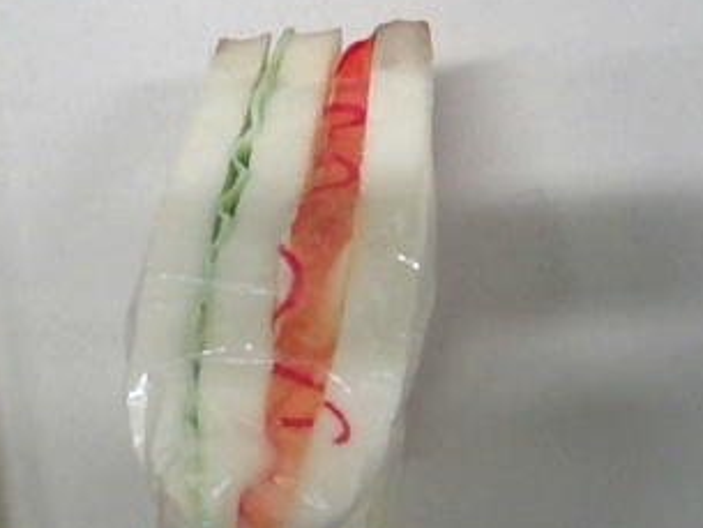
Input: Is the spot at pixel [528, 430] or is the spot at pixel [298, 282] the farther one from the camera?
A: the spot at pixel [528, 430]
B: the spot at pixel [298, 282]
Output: A
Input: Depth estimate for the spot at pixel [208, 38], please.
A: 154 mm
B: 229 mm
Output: B
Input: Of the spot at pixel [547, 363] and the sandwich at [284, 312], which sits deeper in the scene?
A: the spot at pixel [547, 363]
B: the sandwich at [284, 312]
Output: A
